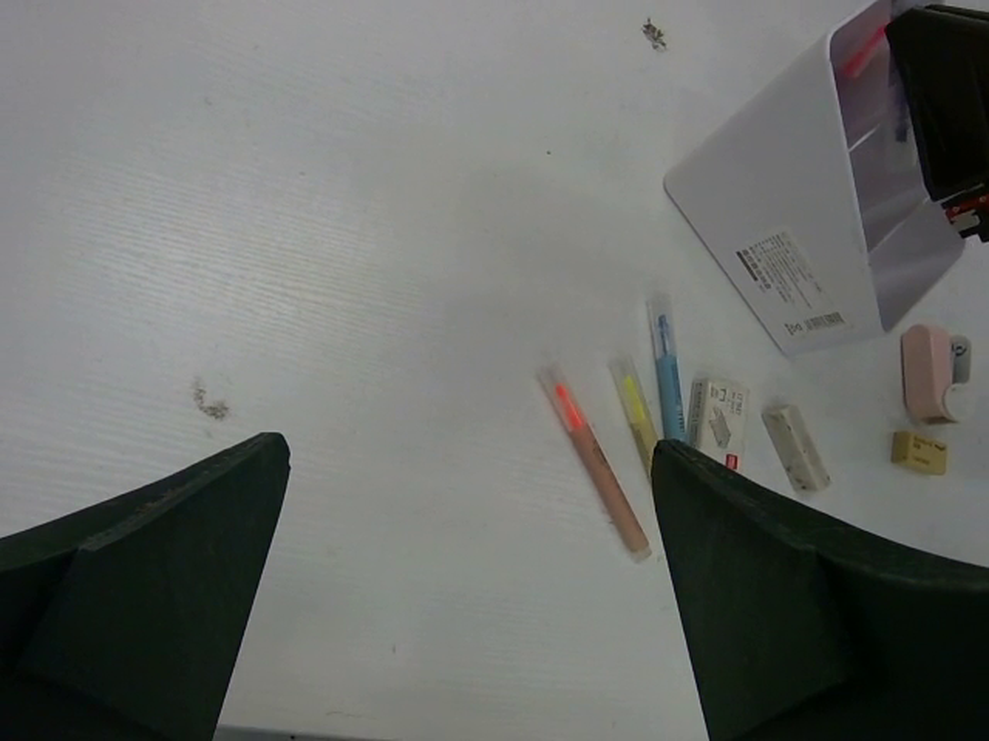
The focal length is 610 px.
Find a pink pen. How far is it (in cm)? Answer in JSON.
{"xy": [595, 463], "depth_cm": 33.0}
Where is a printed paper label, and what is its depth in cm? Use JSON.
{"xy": [796, 286], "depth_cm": 34.1}
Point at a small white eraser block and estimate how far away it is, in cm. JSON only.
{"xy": [796, 450], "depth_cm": 35.7}
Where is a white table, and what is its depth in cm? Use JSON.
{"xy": [311, 230], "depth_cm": 31.1}
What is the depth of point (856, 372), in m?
0.398
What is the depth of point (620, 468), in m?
0.338
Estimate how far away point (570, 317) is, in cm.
34.5
